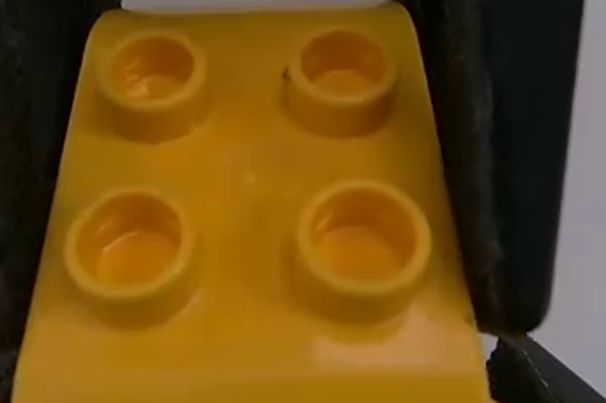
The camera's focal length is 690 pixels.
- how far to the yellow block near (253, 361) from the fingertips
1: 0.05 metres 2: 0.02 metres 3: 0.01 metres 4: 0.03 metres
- 1: 0.05 metres
